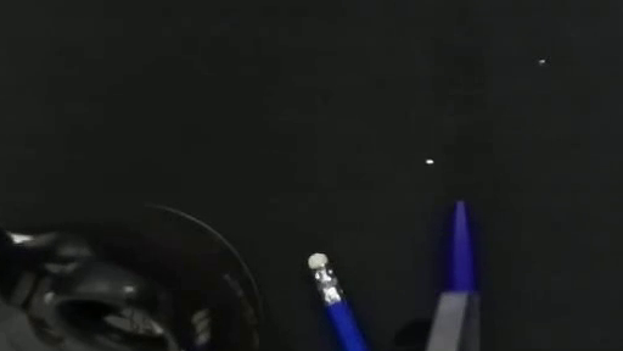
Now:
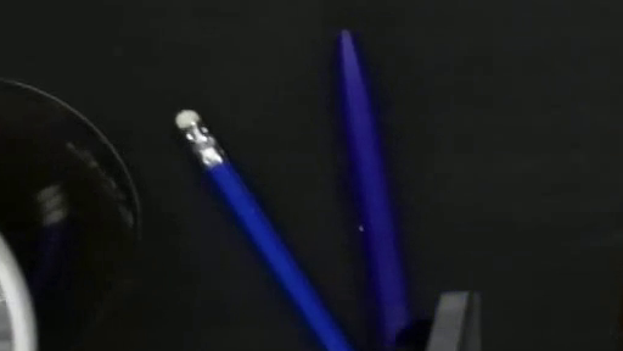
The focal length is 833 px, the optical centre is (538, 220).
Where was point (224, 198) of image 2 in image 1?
[337, 332]
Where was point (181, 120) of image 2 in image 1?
[313, 261]
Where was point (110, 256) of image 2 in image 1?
out of view
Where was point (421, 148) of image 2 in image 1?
[510, 308]
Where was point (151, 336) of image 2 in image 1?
out of view
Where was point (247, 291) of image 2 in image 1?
out of view
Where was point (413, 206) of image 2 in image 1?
out of view
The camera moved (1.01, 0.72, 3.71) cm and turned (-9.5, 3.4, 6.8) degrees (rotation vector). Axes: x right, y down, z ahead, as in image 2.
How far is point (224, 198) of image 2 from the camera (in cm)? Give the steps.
Match in image 1: (337, 332)
Lens distortion: small
With the camera's turn undone = (337, 332) rotated by (9.5, -3.4, -6.8) degrees = (293, 220)
Parallax in x = 293 - 224 = 69 px
Pixels from centre = 293 - 538 = -245 px
Depth = (focal length · move right - pixels from centre · move ahead) / parallax = (833 · 1.01 - (-245) · 3.71) / 69 = (841.33 - (-908.95)) / 69 = 1750.28 / 69 = 25.4 cm
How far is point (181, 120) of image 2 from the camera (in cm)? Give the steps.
Match in image 1: (313, 261)
Lens distortion: small
With the camera's turn undone = (313, 261) rotated by (9.5, -3.4, -6.8) degrees = (257, 152)
Parallax in x = 257 - 181 = 76 px
Pixels from centre = 257 - 538 = -281 px
Depth = (focal length · move right - pixels from centre · move ahead) / parallax = (833 · 1.01 - (-281) · 3.71) / 76 = (841.33 - (-1042.51)) / 76 = 1883.84 / 76 = 24.8 cm
